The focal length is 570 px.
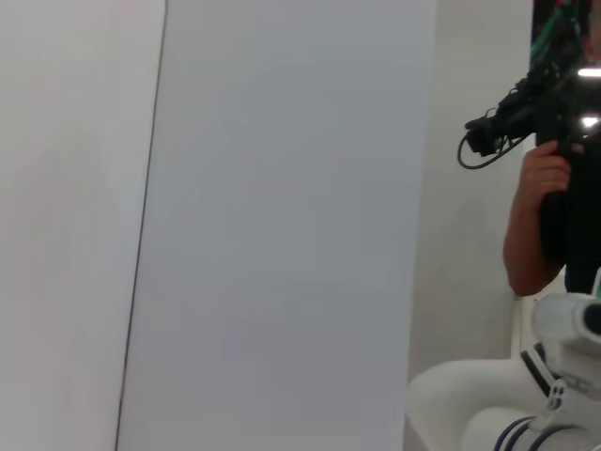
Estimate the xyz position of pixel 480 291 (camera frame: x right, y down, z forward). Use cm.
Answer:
(57.2, 19.6, 176.9)

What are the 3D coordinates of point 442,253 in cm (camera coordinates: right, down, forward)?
(46.3, 7.8, 178.7)

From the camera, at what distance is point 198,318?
2.638ft

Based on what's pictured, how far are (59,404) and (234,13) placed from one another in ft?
1.835

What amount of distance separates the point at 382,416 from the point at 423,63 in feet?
1.579

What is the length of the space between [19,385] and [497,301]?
4.855 ft

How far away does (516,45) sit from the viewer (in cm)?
182.3

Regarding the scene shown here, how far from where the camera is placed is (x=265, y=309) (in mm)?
793

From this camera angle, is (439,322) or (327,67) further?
(439,322)

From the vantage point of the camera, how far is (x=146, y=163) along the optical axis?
31.92 inches

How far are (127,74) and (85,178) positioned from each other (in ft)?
0.506

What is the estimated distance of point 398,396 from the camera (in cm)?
76.9

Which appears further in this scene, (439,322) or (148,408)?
(439,322)

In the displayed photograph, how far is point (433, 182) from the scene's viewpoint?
1.796 metres

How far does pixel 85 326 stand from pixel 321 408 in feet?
1.065

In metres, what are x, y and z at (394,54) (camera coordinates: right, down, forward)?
(0.138, -0.239, 0.789)

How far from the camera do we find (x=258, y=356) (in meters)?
0.791

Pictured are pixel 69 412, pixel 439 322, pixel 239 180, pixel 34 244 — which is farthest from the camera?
pixel 439 322

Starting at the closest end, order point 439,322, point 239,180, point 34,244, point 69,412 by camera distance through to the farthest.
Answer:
point 34,244 < point 69,412 < point 239,180 < point 439,322

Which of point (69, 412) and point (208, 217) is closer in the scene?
point (69, 412)

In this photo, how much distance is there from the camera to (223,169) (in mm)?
808

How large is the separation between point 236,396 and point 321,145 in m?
0.367

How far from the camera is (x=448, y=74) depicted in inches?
72.24
